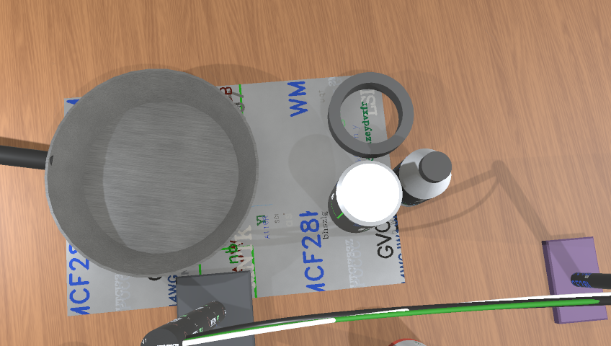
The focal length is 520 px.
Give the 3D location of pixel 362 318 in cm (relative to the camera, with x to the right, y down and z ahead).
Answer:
(4.6, 11.7, 41.4)

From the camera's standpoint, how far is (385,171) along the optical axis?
20.15 inches

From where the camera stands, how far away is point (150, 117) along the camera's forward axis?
0.635 meters

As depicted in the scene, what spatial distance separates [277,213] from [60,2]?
38.9 cm

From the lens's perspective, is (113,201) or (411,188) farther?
(113,201)

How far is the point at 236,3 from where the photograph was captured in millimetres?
669

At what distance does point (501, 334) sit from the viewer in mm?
607

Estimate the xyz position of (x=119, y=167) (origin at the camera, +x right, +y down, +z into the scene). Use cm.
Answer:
(-22.4, -0.7, 62.3)

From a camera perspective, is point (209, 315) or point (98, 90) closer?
point (209, 315)

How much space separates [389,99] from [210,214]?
0.264m

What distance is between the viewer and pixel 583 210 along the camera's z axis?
63.6 cm

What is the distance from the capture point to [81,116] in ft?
1.979

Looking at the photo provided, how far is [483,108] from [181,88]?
1.236 ft

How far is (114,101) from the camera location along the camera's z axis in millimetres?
619

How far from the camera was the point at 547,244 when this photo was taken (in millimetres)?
612

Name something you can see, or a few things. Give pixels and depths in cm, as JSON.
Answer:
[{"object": "can", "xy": [364, 197], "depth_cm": 50.7}, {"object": "pan", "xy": [148, 172], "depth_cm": 62.3}, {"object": "bottle", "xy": [423, 176], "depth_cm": 51.3}]

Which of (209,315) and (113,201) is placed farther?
(113,201)

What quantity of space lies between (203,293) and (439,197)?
303mm
